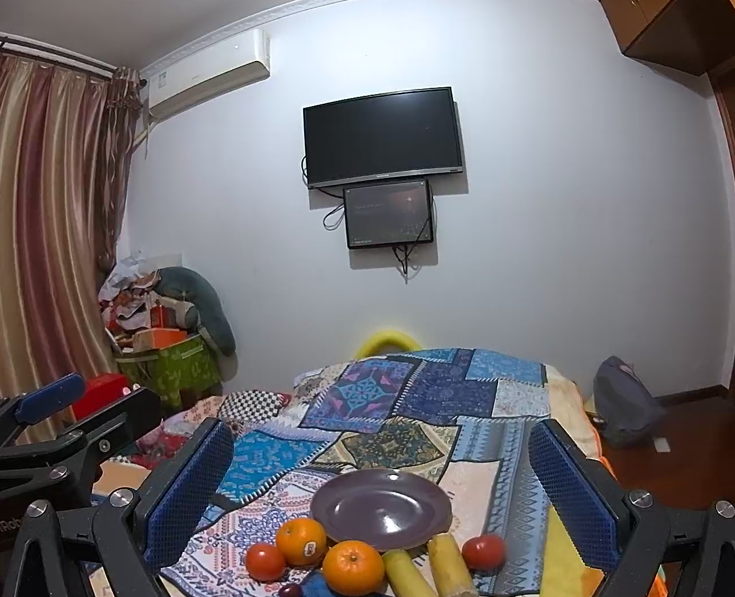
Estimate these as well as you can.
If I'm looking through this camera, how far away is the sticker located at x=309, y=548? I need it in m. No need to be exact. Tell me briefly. Around 0.3 metres.
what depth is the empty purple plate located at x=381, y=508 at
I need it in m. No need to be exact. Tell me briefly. Around 0.4 metres.
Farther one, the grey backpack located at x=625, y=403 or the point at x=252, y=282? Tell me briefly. I think the point at x=252, y=282.
